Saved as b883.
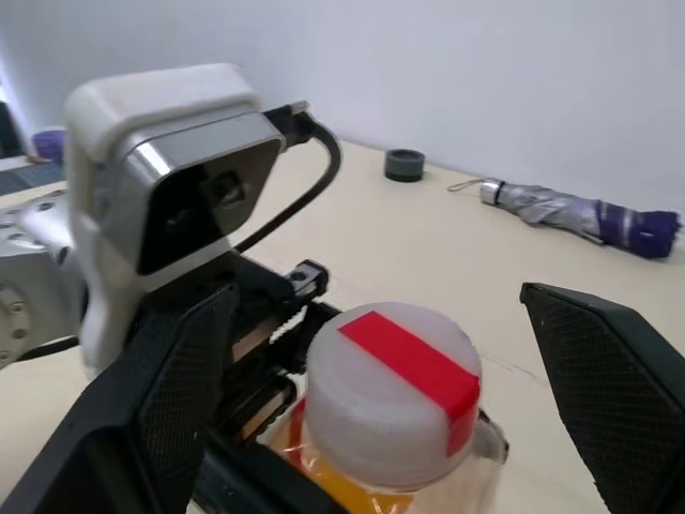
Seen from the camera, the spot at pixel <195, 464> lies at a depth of 74 millimetres.
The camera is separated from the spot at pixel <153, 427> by 62 millimetres.
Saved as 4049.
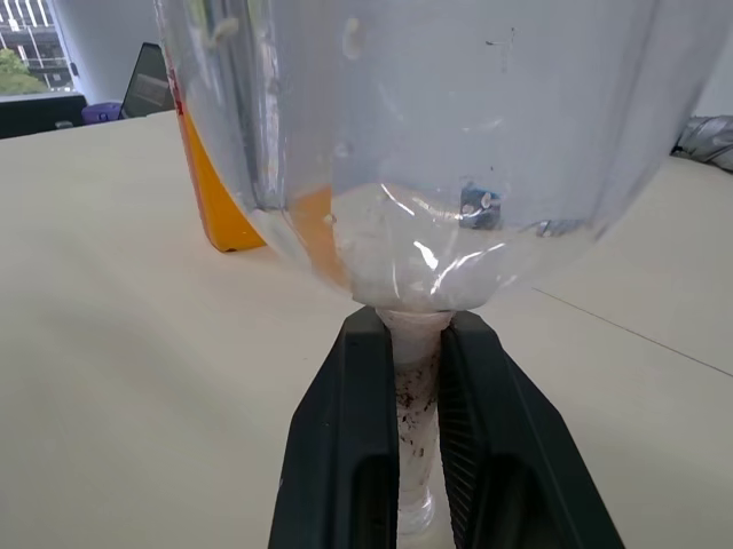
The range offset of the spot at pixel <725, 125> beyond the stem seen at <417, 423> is 307 millimetres.
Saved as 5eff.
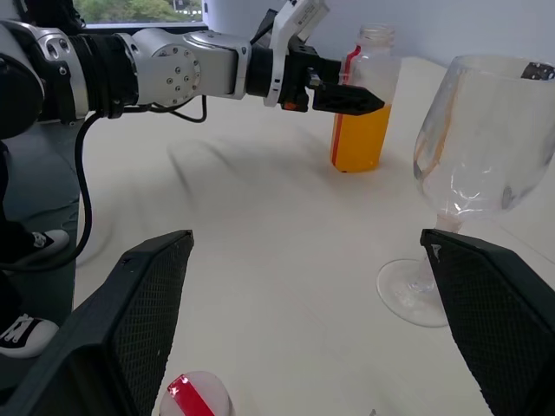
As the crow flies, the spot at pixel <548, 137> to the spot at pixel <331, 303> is 169 millimetres.
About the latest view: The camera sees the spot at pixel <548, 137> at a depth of 164 millimetres.
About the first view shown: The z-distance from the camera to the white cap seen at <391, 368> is 92 millimetres.
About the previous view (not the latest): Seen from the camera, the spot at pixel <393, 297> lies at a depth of 76 millimetres.
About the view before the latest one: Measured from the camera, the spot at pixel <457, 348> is 75 millimetres away.
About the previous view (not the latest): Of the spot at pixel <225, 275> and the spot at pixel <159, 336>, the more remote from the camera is the spot at pixel <225, 275>.
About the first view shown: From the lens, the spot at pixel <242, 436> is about 133 millimetres away.
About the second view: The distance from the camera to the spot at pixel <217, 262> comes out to 249 millimetres.
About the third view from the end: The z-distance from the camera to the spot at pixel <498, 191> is 567 millimetres.
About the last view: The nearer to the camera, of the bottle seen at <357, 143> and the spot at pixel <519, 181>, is the spot at pixel <519, 181>.
